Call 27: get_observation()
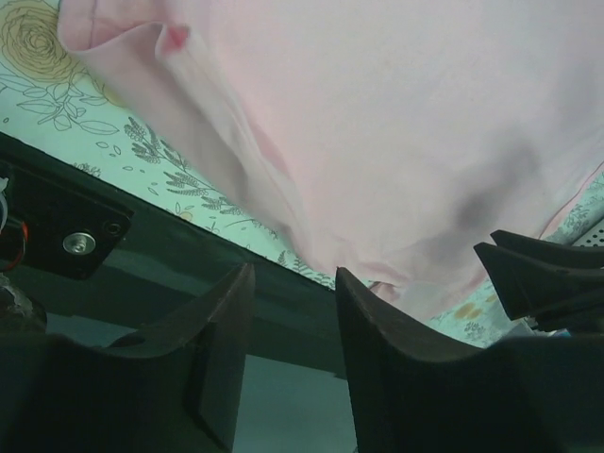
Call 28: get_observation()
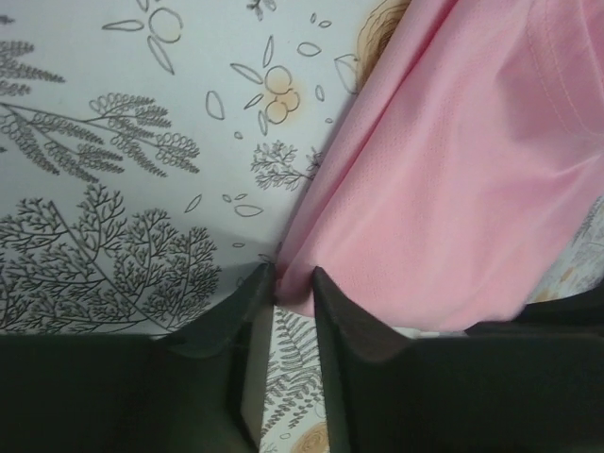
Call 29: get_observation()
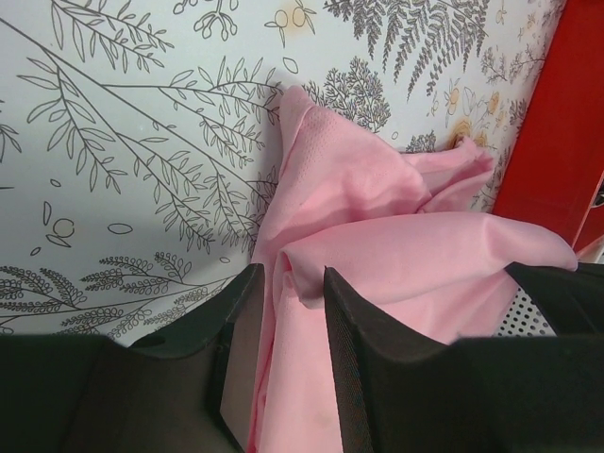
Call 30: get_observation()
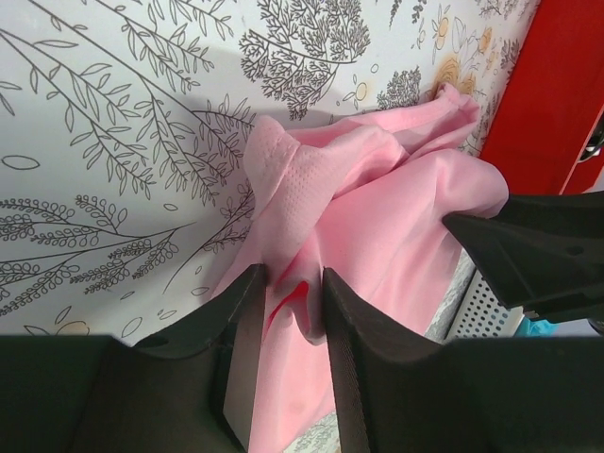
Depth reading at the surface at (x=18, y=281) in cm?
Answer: 10.6 cm.
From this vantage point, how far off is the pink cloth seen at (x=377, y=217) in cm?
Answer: 18.5 cm.
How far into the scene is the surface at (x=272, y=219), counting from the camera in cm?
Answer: 14.0 cm.
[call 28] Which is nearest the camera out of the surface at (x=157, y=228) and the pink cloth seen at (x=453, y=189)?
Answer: The surface at (x=157, y=228).
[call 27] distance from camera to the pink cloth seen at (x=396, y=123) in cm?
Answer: 30.1 cm.
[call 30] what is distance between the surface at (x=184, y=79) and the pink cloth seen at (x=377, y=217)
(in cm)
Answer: 11.0 cm.
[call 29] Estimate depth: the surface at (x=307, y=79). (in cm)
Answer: 15.5 cm.
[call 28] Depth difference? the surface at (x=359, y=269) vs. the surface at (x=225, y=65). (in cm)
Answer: 5.9 cm.
